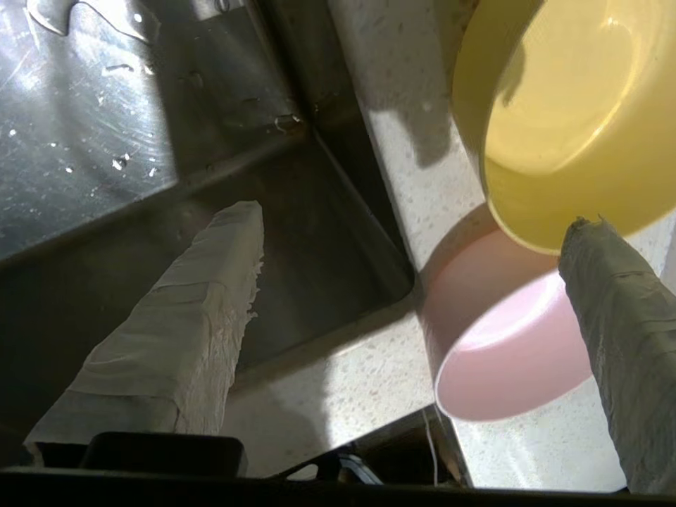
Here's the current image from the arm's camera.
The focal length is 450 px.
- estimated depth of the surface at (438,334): 21cm
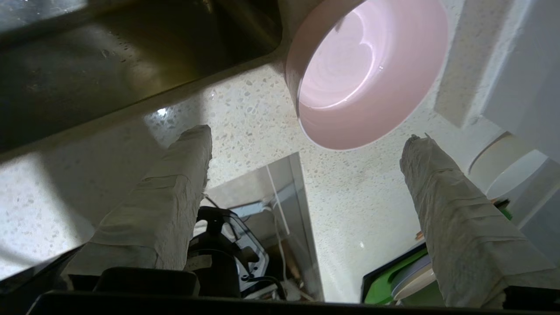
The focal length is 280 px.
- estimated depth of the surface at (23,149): 18cm
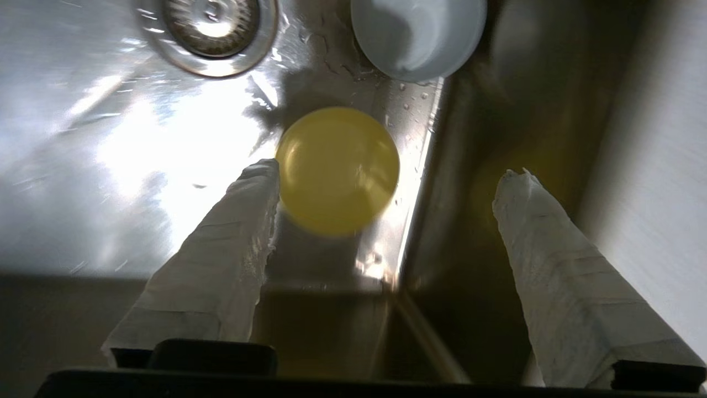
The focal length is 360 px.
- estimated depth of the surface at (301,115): 36cm
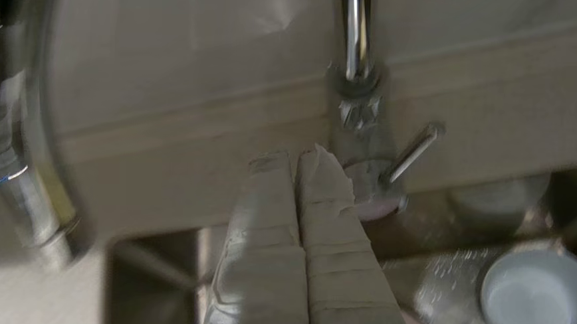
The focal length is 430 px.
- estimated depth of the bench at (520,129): 39cm
